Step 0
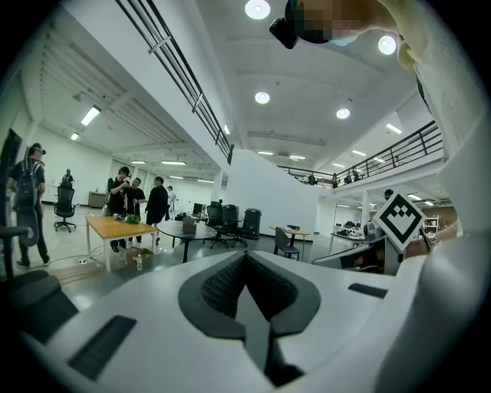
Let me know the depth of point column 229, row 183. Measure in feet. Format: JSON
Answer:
{"value_ft": 16.9}
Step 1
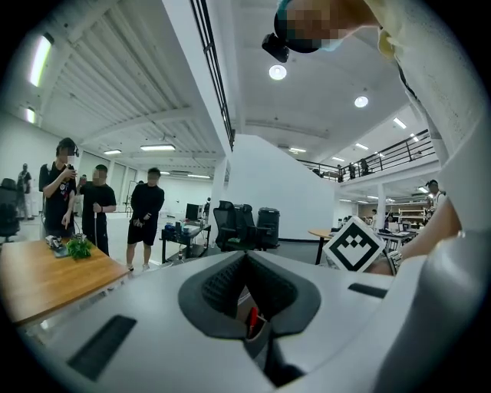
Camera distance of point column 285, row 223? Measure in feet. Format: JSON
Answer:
{"value_ft": 12.3}
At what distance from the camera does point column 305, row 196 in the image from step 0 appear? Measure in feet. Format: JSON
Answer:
{"value_ft": 15.8}
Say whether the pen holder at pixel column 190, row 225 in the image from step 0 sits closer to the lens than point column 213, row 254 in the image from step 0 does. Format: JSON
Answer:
{"value": true}
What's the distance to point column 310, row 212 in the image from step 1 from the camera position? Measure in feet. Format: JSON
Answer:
{"value_ft": 12.6}
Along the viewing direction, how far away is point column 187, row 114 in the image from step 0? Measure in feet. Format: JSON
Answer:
{"value_ft": 6.2}
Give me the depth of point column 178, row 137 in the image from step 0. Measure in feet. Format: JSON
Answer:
{"value_ft": 8.7}
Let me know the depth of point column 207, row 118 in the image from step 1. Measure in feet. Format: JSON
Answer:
{"value_ft": 5.1}
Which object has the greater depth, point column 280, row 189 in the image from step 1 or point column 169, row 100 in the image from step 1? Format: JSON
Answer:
{"value": "point column 280, row 189 in the image from step 1"}
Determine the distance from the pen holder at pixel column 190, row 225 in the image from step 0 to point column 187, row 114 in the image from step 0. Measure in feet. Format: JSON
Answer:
{"value_ft": 6.9}
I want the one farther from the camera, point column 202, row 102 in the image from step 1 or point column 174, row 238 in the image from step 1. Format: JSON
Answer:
{"value": "point column 174, row 238 in the image from step 1"}
